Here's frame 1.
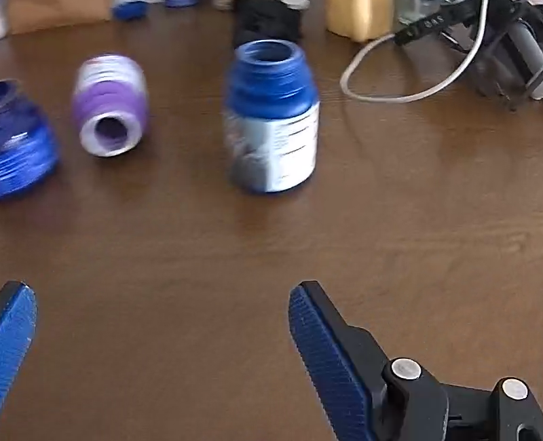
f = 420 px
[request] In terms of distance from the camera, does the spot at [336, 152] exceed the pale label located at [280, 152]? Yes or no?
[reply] yes
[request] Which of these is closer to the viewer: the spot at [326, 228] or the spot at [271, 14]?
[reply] the spot at [326, 228]
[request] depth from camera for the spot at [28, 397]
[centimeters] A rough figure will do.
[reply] 19 centimeters
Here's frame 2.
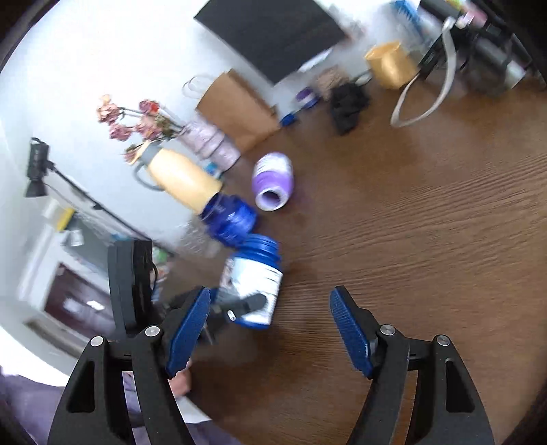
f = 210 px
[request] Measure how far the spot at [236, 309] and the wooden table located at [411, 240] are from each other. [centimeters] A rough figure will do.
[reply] 17 centimeters
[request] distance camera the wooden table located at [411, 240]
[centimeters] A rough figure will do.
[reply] 16 centimeters
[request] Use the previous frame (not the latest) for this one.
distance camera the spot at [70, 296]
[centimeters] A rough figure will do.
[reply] 24 centimeters
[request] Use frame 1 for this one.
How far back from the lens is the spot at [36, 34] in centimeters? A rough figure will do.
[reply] 57 centimeters
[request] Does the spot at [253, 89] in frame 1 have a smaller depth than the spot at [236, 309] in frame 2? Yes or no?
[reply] no
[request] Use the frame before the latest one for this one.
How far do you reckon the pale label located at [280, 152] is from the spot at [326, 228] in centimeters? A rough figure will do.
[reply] 6 centimeters
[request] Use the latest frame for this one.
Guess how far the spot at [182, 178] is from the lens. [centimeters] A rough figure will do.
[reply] 60 centimeters
